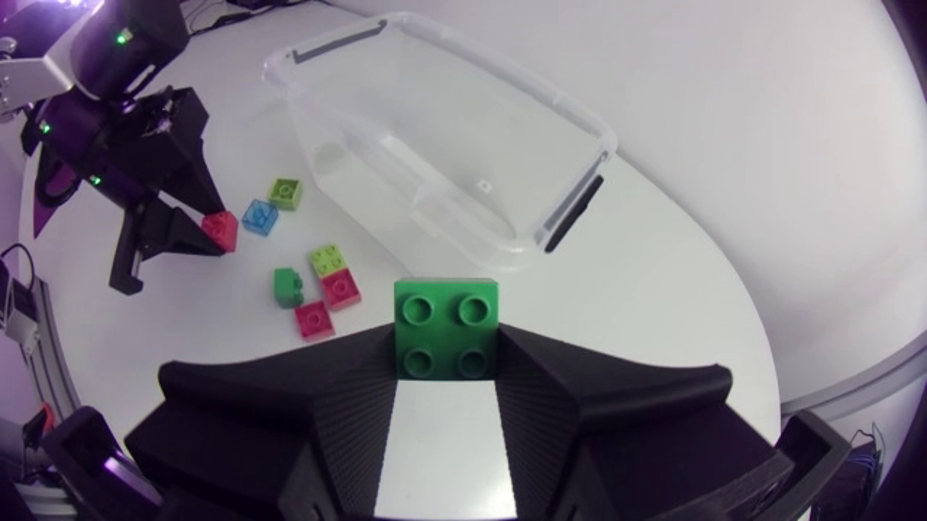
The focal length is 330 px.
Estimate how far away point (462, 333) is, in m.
0.10
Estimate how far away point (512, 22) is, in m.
0.49
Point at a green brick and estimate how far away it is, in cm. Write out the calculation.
Pixel: (448, 332)
Opposite edges: (394, 329), (497, 329)
Size in pixels = 497 - 394 = 103 px
Actual size ≈ 3.1 cm
Distance from the camera = focal length · actual size / size in pixels = 330 · 3.1 / 103 = 9.9 cm
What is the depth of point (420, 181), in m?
0.18
